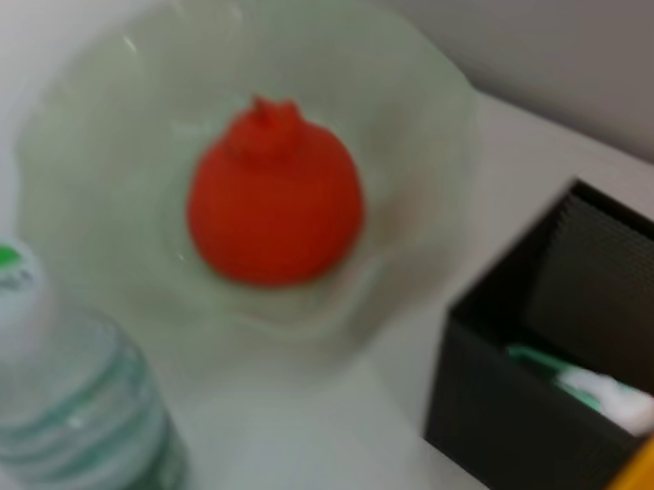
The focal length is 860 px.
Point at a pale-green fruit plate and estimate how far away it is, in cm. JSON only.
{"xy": [87, 110], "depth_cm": 45.5}
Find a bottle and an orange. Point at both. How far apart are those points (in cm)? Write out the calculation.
Bottle: at (67, 422), depth ≈ 26.1 cm
Orange: at (275, 205), depth ≈ 36.9 cm
Gap across the image ≈ 10.7 cm
Depth gap = 36.9 − 26.1 = 10.8 cm
Straight-line distance = √(gap across the image² + depth gap²) = √(10.7² + 10.8²) = 15.2 cm
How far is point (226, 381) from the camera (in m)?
0.39
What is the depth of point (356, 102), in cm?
44.1
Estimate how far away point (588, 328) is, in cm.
34.7
